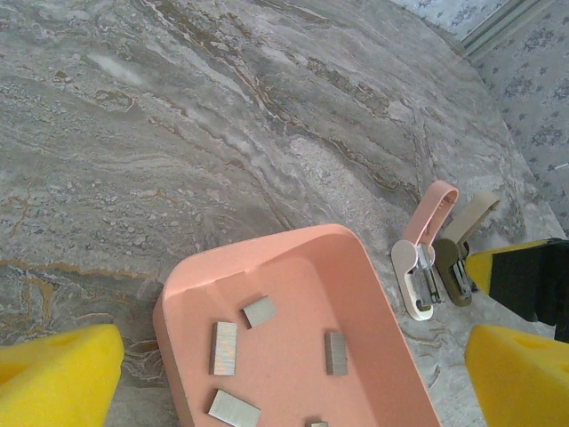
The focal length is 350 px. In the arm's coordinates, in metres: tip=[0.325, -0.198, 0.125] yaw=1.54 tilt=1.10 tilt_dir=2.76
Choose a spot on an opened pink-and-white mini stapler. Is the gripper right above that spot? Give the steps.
Opened pink-and-white mini stapler: pixel (417, 271)
Spot straight below the gripper: (174, 380)
Gap right in the picture ≈ 0.183 m
Gap up in the picture ≈ 0.092 m
Picture right, in the arm's axes = (cos(yaw), sin(yaw)) = (cos(1.54), sin(1.54)) = (0.031, 1.000)
Picture up, in the arm's axes = (-sin(yaw), cos(yaw)) = (-1.000, 0.031)
Move = gap right × picture right + gap up × picture up = 0.183 × (0.031, 1.000) + 0.092 × (-1.000, 0.031) = (-0.086, 0.186) m
Goal = tip + move = (0.325, -0.198) + (-0.086, 0.186) = (0.239, -0.012) m
Distance to move = √((-0.086)² + 0.186²) = 0.205 m
Lined up (within 0.02 m)? 0.205 ≥ 0.02, so no
